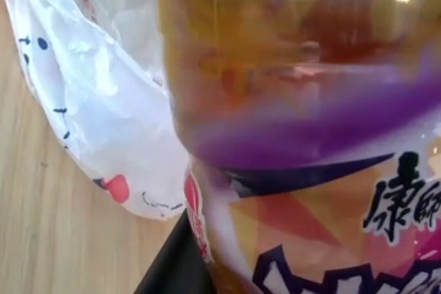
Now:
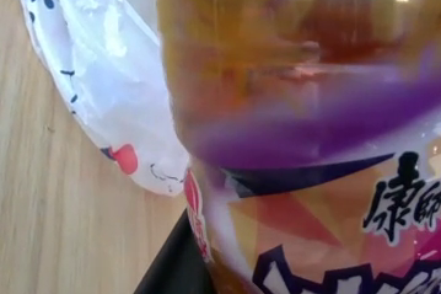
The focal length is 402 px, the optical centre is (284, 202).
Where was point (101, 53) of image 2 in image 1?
[92, 93]
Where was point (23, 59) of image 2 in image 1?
[18, 98]
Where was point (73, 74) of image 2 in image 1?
[65, 111]
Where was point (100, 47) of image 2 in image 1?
[91, 87]
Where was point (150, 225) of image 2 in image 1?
[142, 250]
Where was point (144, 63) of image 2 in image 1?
[134, 100]
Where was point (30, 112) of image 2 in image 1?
[23, 149]
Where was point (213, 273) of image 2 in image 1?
on the gripper
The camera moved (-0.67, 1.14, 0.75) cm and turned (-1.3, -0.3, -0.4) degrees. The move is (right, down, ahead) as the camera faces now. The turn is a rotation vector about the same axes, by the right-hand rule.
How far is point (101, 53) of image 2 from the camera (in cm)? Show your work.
Same point in image 1: (92, 93)
Lens distortion: small
Corrected for the turn = (92, 93) rotated by (1.3, 0.3, 0.4) degrees = (94, 82)
Shift in y = 82 − 53 = 29 px
Pixels from centre = 82 − 202 = -120 px
Depth = (focal length × move down − pixels from centre × move ahead) ÷ shift = (402 × 1.14 − (-120) × 0.75) ÷ 29 = (458.28 − (-90)) ÷ 29 = 548.28 ÷ 29 = 18.9 cm
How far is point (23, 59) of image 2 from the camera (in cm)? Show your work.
Same point in image 1: (18, 98)
Lens distortion: small
Corrected for the turn = (18, 98) rotated by (1.3, 0.3, 0.4) degrees = (20, 87)
Shift in y = 87 − 59 = 28 px
Pixels from centre = 87 − 202 = -115 px
Depth = (focal length × move down − pixels from centre × move ahead) ÷ shift = (402 × 1.14 − (-115) × 0.75) ÷ 28 = (458.28 − (-86.25)) ÷ 28 = 544.53 ÷ 28 = 19.4 cm
